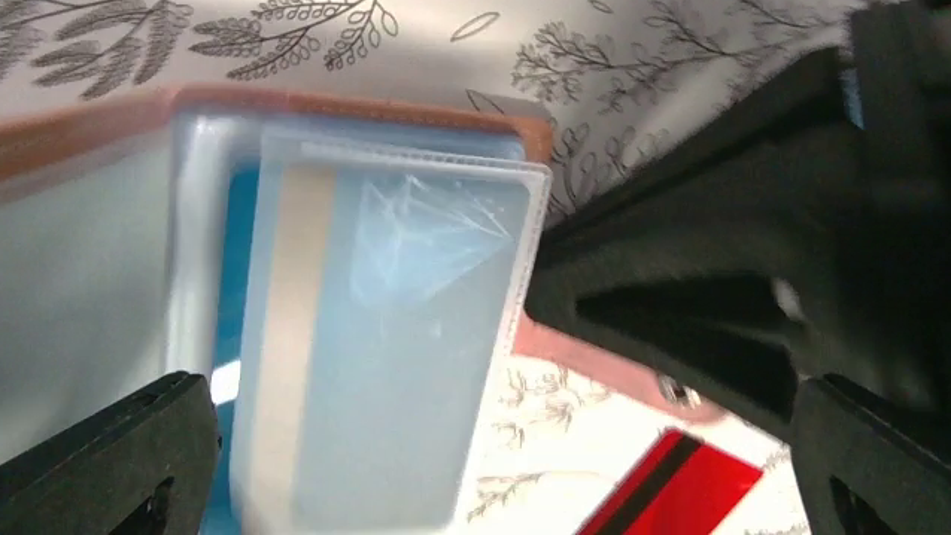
[request] Can you tell me the distance from the gripper's fingers to the red card at (687,483) in cm?
[reply] 14.7cm
